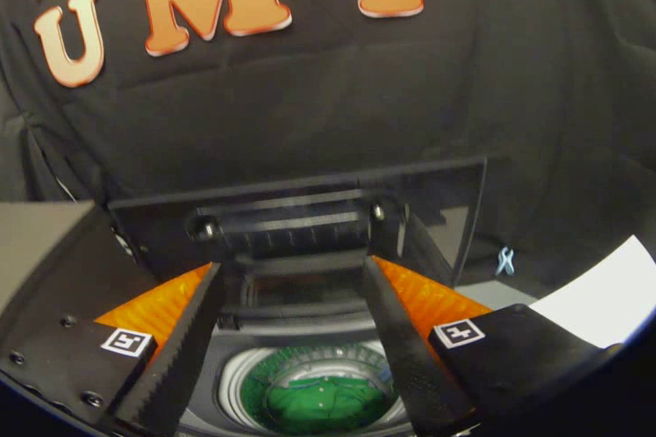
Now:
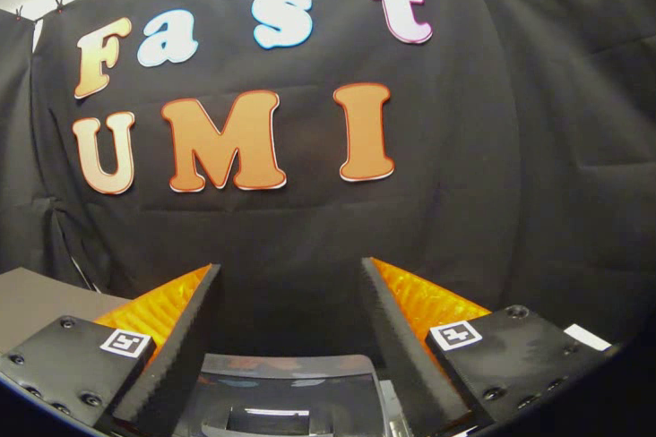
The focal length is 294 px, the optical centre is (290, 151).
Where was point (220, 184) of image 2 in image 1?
[207, 32]
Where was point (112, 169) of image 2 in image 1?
[80, 54]
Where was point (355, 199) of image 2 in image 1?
[381, 39]
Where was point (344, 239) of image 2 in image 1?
[371, 91]
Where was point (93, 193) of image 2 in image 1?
[65, 91]
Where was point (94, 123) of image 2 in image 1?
[56, 12]
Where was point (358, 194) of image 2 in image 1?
[383, 34]
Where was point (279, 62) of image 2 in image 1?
out of view
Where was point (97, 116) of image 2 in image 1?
[58, 4]
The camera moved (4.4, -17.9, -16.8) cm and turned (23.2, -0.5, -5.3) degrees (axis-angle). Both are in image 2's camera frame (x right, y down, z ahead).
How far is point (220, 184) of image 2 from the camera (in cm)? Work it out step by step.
Same point in image 1: (207, 32)
Lens distortion: too large to triangulate
Estimated depth ≈ 93.3 cm
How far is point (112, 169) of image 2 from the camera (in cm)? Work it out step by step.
Same point in image 1: (80, 54)
Lens distortion: too large to triangulate
Estimated depth ≈ 98.7 cm
